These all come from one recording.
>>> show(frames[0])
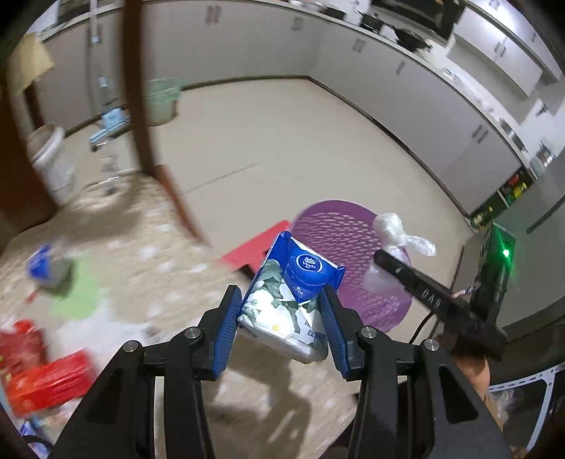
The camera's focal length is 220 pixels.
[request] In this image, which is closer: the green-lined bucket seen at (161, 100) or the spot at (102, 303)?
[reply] spot at (102, 303)
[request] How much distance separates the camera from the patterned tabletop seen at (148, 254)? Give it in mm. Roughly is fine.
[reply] 196
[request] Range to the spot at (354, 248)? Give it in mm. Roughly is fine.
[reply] 373
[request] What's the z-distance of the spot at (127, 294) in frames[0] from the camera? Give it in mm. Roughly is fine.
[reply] 172
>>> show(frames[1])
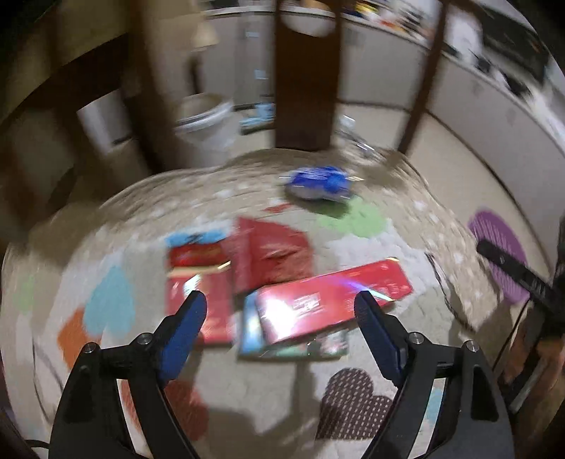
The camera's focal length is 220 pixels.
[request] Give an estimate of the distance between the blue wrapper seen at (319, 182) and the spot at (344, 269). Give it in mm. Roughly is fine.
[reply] 102
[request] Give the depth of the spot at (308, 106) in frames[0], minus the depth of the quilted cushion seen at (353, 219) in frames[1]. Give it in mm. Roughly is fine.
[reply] 1144
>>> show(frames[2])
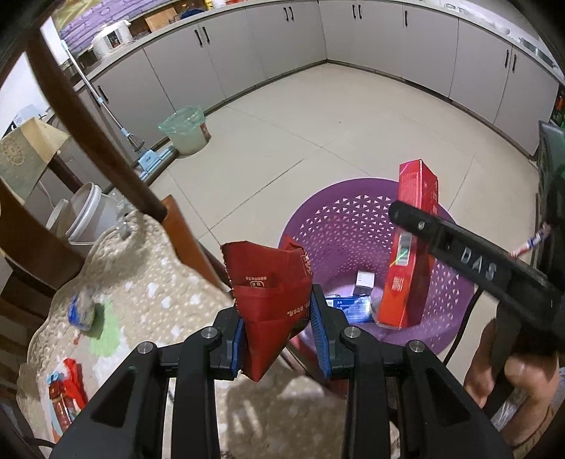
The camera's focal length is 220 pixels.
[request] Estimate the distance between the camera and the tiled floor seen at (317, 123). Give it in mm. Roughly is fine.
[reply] 1007
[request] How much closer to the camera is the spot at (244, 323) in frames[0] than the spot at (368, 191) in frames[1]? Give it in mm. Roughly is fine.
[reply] 182
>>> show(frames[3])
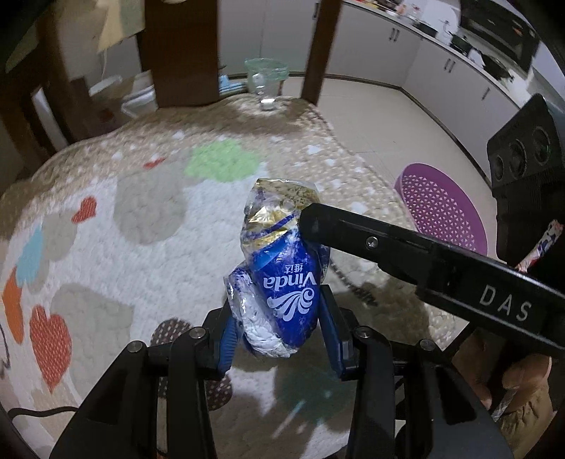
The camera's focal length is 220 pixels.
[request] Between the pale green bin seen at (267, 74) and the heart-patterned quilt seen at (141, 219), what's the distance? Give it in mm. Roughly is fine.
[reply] 1110
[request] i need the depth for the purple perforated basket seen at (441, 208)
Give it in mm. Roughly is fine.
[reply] 349
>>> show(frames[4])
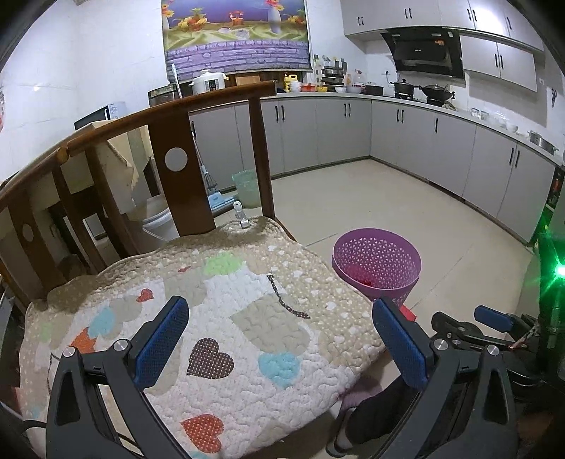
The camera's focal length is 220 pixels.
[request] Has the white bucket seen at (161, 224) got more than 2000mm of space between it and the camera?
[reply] no
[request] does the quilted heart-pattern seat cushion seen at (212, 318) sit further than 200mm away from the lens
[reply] yes
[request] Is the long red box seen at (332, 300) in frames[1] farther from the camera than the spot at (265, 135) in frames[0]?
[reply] no
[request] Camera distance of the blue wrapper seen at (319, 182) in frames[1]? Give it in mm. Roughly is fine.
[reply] 241
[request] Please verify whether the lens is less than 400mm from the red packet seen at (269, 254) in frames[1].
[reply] yes
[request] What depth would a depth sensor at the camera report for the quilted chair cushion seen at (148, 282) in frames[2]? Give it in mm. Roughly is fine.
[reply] 202
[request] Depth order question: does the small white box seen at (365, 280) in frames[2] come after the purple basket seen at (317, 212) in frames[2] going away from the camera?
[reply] yes
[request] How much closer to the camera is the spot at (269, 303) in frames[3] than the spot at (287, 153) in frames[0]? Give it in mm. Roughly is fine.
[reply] 924
